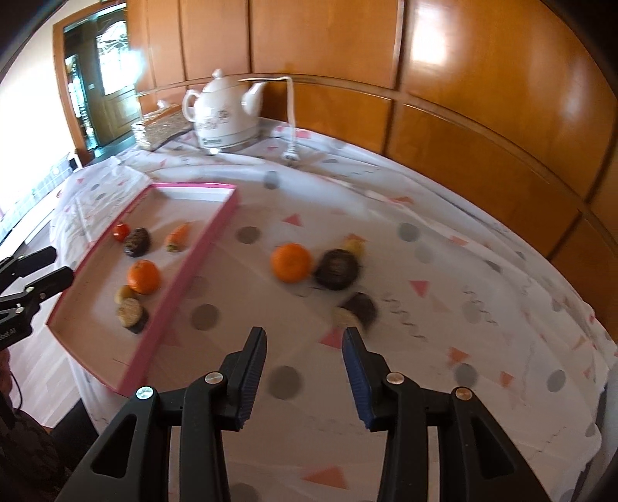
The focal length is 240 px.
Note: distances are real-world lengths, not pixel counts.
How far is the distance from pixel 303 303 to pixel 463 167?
349mm

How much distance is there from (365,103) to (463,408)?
46.8 centimetres

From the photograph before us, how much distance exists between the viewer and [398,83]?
28.9 cm

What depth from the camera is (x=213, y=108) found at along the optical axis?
0.385 metres

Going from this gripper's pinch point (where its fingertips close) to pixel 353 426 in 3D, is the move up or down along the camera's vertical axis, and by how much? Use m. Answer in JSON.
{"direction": "down", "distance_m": 0.098}

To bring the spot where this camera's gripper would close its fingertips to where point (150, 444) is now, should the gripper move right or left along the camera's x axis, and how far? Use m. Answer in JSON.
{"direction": "left", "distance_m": 0.045}

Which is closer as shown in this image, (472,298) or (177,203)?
(472,298)

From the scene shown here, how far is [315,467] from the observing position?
0.475 feet

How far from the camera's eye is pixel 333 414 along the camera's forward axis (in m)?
0.176

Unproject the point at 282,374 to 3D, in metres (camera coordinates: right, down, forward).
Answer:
(-0.019, 0.093, 0.198)

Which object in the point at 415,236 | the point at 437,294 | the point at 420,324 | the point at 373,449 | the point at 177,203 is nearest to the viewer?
the point at 373,449

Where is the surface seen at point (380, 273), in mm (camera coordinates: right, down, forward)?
(91, 5, 272)

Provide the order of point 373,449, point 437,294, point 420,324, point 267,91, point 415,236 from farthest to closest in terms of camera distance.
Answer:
point 267,91 > point 415,236 > point 437,294 > point 420,324 > point 373,449

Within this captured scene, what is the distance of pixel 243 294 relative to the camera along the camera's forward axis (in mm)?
246

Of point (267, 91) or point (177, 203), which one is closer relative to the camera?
point (177, 203)

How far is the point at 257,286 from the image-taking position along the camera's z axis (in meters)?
0.252

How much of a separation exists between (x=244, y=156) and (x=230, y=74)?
36.2 centimetres

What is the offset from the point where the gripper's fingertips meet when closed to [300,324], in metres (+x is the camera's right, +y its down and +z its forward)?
(-0.004, 0.017, 0.100)

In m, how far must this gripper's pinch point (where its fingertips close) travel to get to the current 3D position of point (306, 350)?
0.093

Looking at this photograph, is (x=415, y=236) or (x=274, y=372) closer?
(x=274, y=372)

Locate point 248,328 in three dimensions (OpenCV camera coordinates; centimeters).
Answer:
(-5.3, 5.7, 22.3)

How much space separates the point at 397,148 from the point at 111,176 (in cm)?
71.9

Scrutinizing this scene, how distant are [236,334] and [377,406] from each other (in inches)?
6.93

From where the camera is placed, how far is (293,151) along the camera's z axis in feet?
1.289

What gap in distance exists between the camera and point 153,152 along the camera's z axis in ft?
1.675

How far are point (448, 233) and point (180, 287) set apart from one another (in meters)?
0.338

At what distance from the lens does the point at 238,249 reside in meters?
0.283
